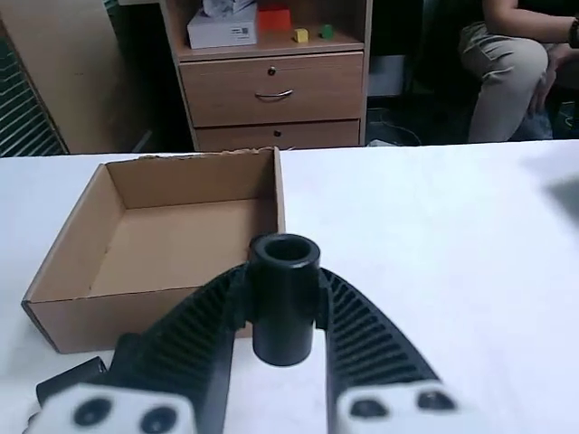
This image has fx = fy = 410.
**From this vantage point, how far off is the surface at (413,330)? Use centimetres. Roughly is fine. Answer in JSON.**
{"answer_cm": 25}

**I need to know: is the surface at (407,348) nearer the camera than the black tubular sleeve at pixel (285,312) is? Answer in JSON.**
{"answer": true}

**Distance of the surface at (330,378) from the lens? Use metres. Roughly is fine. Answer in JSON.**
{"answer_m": 0.09}

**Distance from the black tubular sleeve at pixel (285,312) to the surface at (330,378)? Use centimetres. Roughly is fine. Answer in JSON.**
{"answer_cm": 4}

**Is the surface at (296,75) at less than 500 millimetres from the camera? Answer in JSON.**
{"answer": false}

